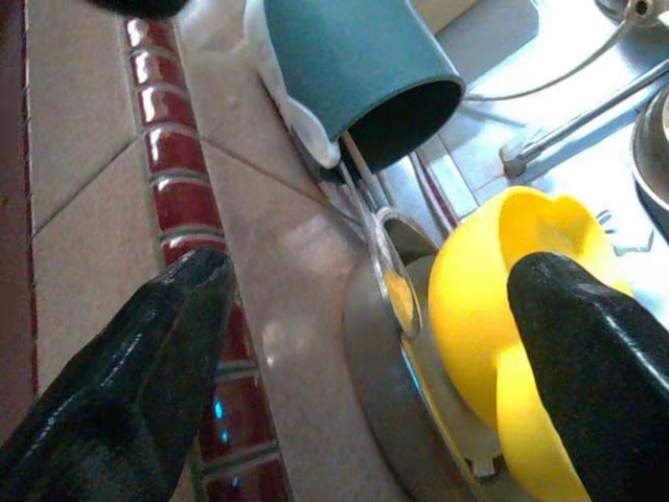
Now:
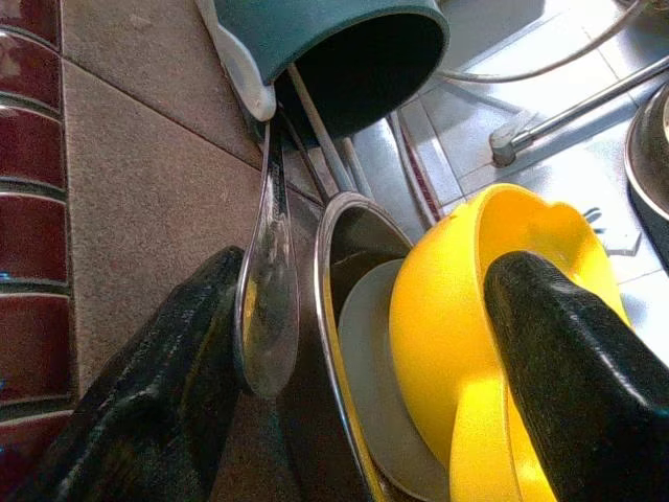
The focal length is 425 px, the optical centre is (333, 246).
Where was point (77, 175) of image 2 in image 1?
[226, 220]
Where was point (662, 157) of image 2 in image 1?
[664, 157]
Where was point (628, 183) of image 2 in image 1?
[637, 185]
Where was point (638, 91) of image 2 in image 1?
[637, 97]
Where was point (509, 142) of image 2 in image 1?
[518, 154]
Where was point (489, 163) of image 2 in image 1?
[501, 175]
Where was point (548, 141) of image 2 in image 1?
[555, 150]
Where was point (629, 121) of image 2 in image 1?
[632, 126]
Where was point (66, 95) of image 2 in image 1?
[208, 165]
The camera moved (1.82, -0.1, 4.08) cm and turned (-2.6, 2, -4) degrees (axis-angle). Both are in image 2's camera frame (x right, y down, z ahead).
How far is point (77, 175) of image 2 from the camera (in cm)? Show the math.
Match in image 1: (226, 220)
Lens distortion: small
With the camera's turn undone = (226, 220) rotated by (2.6, -2, 4) degrees = (212, 192)
Disparity in x = 212 − 77 = 135 px
Pixels from centre = 212 − 333 = -121 px
Depth = (focal length × move right − pixels from centre × move ahead) / disparity = (425 × 1.82 − (-121) × 4.08) / 135 = (773.5 − (-493.68)) / 135 = 1267.18 / 135 = 9.4 cm
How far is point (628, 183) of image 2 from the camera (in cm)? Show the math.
Match in image 1: (637, 185)
Lens distortion: small
With the camera's turn undone = (637, 185) rotated by (2.6, -2, 4) degrees = (621, 187)
Disparity in x = 621 − 628 = -7 px, too small to triangulate
Estimated depth ≈ 52.3 cm
